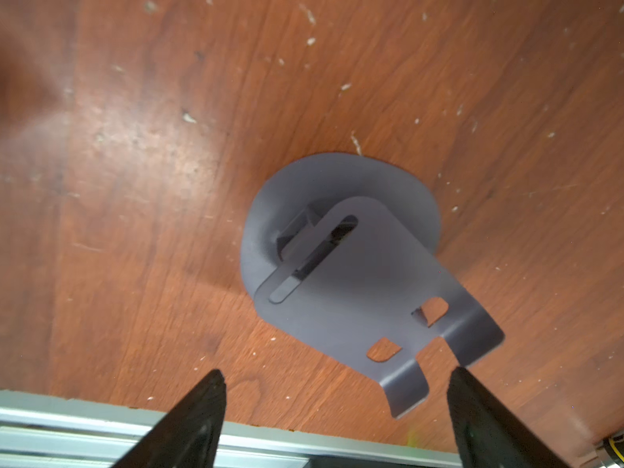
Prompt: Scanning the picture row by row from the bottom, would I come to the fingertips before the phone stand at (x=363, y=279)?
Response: Yes.

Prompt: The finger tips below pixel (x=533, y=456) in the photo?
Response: No.

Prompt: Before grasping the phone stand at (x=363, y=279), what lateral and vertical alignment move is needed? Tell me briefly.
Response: Correction is 0.8 cm to the right and 3.1 cm up.

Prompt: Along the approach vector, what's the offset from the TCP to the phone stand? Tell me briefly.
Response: Something like 1.7 cm.

